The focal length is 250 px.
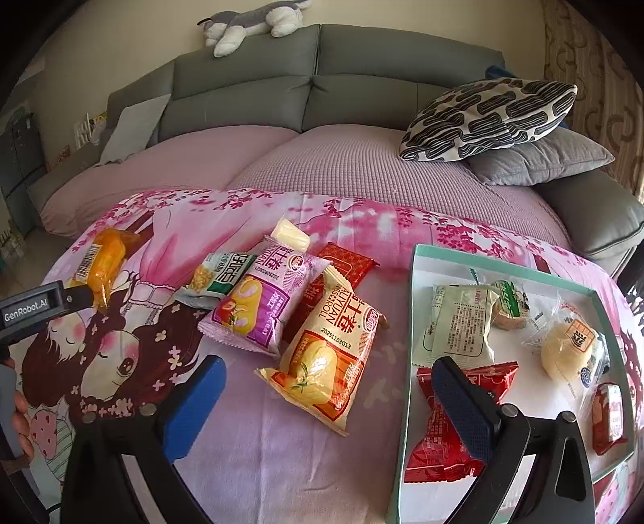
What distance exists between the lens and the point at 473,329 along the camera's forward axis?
15.8 centimetres

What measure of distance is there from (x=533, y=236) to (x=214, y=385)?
1.570 feet

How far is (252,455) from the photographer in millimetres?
127

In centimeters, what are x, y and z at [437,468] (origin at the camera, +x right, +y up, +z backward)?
(6.3, -10.5, -10.2)

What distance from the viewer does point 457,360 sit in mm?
157

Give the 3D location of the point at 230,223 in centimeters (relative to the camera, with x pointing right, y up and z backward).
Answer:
(-12.2, 7.8, -29.4)

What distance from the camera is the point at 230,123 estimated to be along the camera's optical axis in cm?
77.6

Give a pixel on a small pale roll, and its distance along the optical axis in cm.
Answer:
(290, 236), 23.9 cm

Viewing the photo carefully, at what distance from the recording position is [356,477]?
4.67 inches

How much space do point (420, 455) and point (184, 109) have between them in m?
1.317

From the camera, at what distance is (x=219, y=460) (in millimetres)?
122

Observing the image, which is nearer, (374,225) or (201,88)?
(374,225)

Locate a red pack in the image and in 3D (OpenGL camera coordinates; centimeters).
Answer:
(346, 262), at (1.9, 2.1, -23.3)

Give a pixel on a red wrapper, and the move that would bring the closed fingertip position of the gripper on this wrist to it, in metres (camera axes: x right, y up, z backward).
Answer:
(443,427), offset (0.064, -0.043, 0.019)

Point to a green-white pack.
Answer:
(219, 278)

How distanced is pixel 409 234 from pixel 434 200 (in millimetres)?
126

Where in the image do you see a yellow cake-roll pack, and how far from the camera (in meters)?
[330, 363], 0.139 meters

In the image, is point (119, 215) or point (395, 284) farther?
point (119, 215)

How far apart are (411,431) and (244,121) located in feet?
3.410

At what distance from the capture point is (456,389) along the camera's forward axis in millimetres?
80

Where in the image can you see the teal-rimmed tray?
[415, 321]

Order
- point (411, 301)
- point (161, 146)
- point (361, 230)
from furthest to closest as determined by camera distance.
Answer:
1. point (161, 146)
2. point (361, 230)
3. point (411, 301)

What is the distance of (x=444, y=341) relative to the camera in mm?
165
